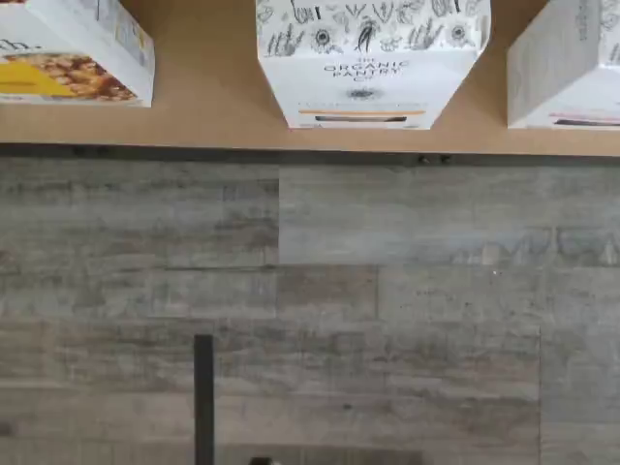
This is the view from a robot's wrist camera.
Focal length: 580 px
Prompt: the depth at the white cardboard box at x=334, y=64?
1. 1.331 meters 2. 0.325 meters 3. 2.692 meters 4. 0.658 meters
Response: 2

